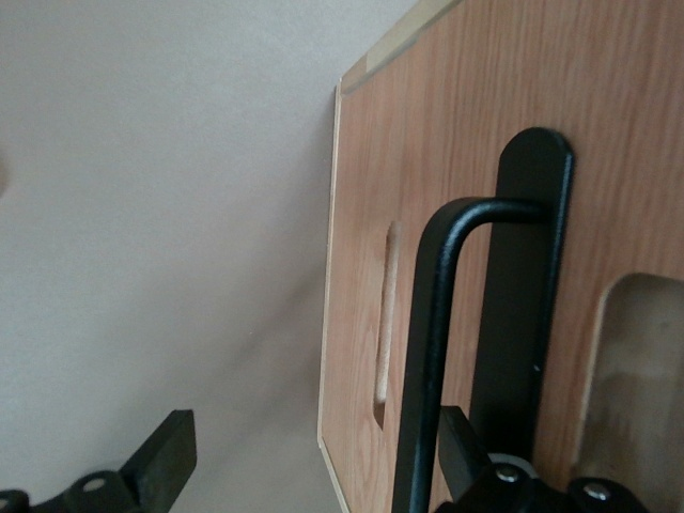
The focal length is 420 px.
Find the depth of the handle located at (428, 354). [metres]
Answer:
0.121 m
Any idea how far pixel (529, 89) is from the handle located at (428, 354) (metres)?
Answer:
0.088 m
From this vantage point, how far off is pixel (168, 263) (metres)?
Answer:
0.339 m
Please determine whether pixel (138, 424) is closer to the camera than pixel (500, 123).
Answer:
no
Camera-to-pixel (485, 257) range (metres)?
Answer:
0.146 m
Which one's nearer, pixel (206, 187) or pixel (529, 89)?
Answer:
pixel (529, 89)
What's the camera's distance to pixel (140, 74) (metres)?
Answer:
0.311 m
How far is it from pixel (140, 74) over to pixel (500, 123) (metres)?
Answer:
0.284 m
